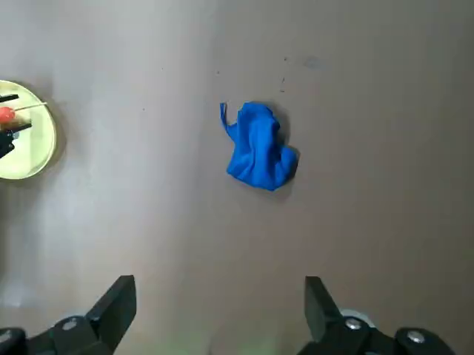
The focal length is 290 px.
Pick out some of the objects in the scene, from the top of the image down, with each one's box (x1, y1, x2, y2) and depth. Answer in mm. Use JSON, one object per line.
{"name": "pale yellow plate", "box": [0, 80, 56, 180], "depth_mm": 540}
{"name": "blue cloth", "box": [220, 102, 297, 191], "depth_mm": 512}
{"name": "red lollipop", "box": [0, 102, 47, 124], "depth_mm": 514}

